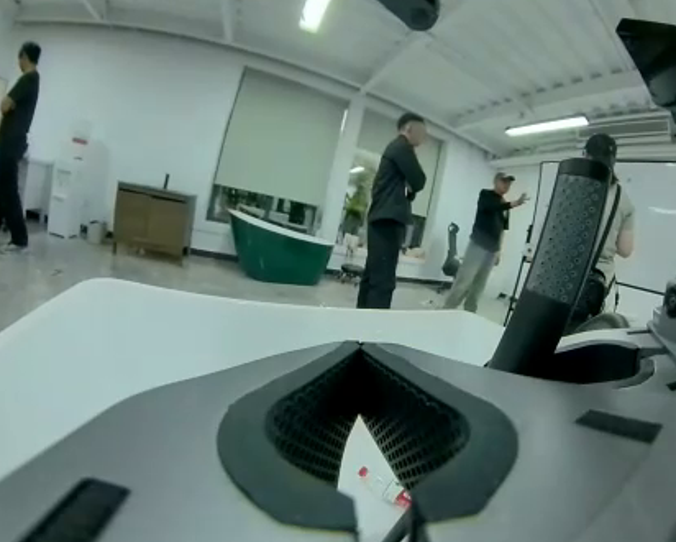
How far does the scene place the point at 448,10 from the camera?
3.854ft

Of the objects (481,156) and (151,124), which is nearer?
(151,124)

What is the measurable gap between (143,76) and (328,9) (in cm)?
228.8

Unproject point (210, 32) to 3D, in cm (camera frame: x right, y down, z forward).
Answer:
(-155.0, -263.7, 185.5)

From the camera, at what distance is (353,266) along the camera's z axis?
10.196 feet

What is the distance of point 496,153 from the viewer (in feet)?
12.02

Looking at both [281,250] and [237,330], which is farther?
[281,250]

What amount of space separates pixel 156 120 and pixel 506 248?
221.31 inches

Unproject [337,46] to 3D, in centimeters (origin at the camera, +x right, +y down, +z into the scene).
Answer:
(-4.8, -254.5, 211.9)

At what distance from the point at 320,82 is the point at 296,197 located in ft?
5.31

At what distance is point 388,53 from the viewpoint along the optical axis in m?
2.08

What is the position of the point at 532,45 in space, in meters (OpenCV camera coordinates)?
(1.786, -1.969, 1.261)

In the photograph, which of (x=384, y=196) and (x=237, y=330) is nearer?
(x=237, y=330)

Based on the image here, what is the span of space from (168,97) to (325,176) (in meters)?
2.24

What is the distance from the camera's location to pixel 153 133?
2.23 m

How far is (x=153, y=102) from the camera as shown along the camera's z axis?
6.866ft

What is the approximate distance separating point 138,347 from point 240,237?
2078mm

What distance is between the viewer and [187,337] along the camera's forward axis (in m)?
0.54

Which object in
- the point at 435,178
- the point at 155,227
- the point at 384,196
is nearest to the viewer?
the point at 384,196

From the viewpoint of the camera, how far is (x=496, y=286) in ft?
13.27

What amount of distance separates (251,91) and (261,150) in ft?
2.56

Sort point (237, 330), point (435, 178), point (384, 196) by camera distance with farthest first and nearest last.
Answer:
point (435, 178) > point (384, 196) > point (237, 330)

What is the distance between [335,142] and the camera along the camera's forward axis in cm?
307.1
